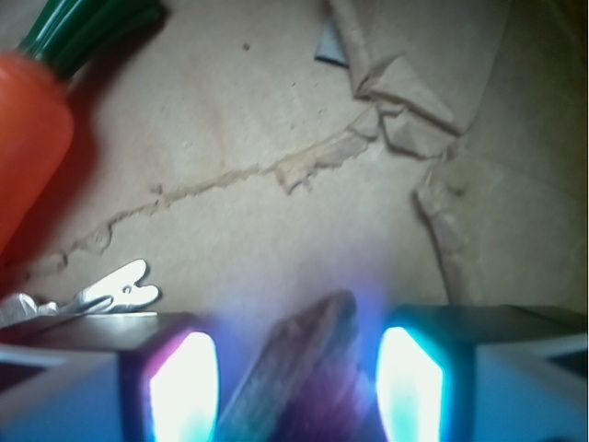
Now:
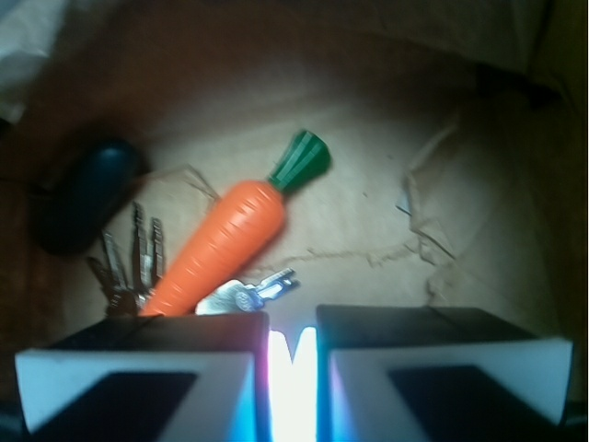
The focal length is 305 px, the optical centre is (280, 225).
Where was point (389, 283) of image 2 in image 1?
[334, 219]
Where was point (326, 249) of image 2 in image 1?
[187, 178]
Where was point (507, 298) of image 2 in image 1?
[577, 196]
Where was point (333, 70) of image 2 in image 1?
out of view
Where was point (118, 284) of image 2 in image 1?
out of view
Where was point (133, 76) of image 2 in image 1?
out of view
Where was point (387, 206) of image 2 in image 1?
[297, 60]
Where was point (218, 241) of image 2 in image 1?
out of view
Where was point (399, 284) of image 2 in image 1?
[356, 218]
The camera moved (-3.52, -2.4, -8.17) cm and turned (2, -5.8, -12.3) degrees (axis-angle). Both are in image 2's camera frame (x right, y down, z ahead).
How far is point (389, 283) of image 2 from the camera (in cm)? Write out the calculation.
Same point in image 1: (334, 219)
Lens distortion: small
Without the rotation = (334, 219) rotated by (-2, 5.8, 12.3) degrees = (365, 245)
Shift in y = 245 - 283 = -38 px
Pixels from centre = 245 - 225 = 20 px
Depth = (focal length * move down - pixels from centre * move ahead) / shift = (305 * (-2.4) - 20 * (-8.17)) / (-38) = (-732 - (-163.4)) / (-38) = -568.6 / (-38) = 15.0 cm
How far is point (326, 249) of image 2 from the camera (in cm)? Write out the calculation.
Same point in image 1: (187, 178)
Lens distortion: small
Without the rotation = (187, 178) rotated by (-2, 5.8, 12.3) degrees = (231, 175)
Shift in x = 231 - 326 = -95 px
Pixels from centre = 231 - 280 = -49 px
Depth = (focal length * move right - pixels from centre * move ahead) / shift = (305 * (-3.52) - (-49) * (-8.17)) / (-95) = (-1073.6 - 400.33) / (-95) = -1473.93 / (-95) = 15.5 cm
